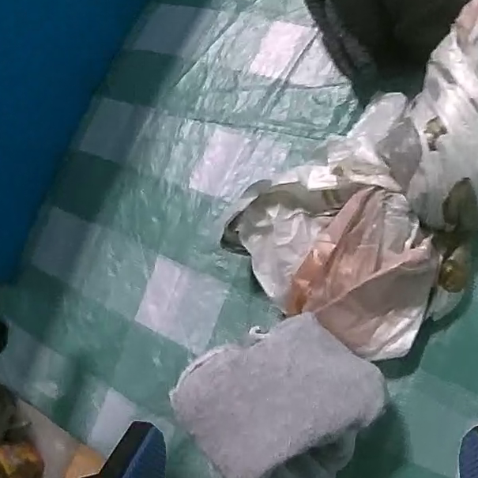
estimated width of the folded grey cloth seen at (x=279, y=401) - 5 cm
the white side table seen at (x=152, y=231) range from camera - not found
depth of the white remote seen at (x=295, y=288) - can't see any white remote
